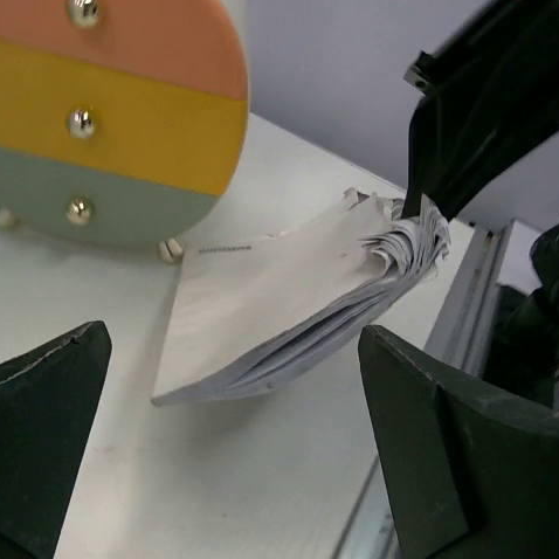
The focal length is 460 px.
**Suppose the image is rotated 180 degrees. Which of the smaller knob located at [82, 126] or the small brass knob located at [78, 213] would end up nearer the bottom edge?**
The smaller knob

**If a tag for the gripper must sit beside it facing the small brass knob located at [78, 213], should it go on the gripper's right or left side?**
Left

